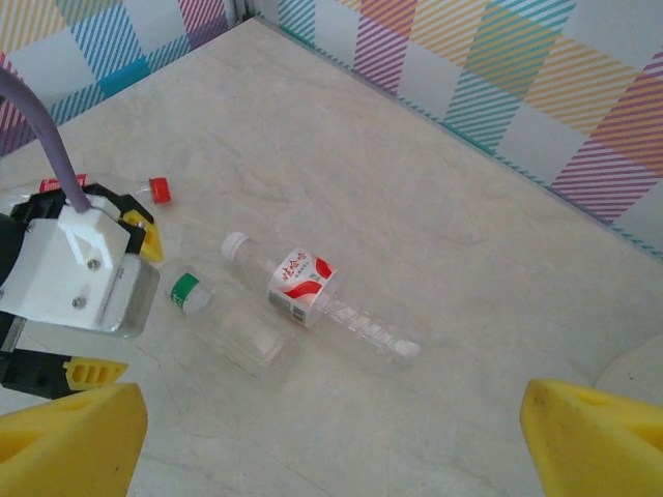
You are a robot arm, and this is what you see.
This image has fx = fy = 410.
Measured from the camera, the spot at pixel (x=362, y=133) is 57.1 centimetres away.
Between the red-labelled bottle at (x=303, y=283) and the table at (x=414, y=186), the object deeper in the scene is the table.
The camera's distance to the red-capped bottle at (x=159, y=188) comes out to 47.4 centimetres.
The 3D distance between the table at (x=414, y=186) and the red-labelled bottle at (x=303, y=283) comes to 22.7 centimetres.
The spot at pixel (x=163, y=327) appears at a camera distance of 42.3 centimetres.
The depth at the spot at pixel (x=51, y=208) is 23.6 centimetres.
Straight-line distance, the red-capped bottle at (x=159, y=188) to the spot at pixel (x=362, y=133): 28.0 centimetres.
